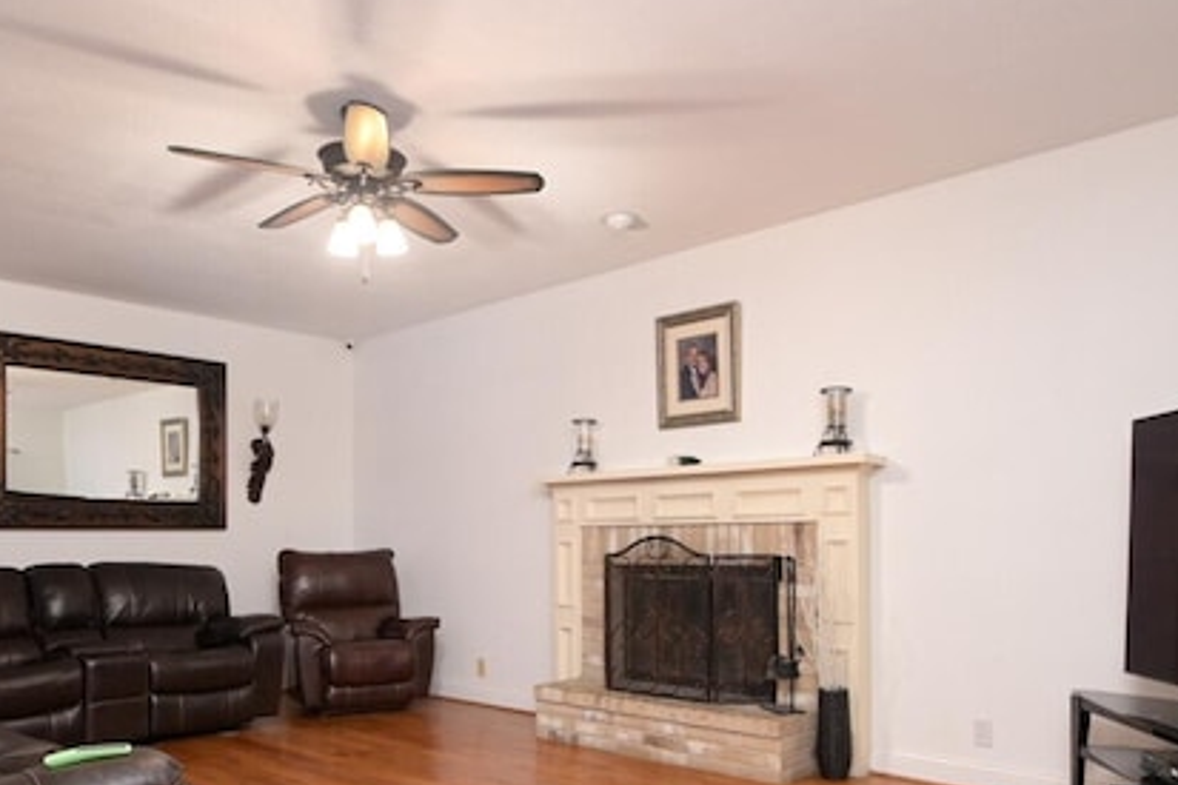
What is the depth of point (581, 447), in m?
5.195
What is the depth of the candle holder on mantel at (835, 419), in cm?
409.0
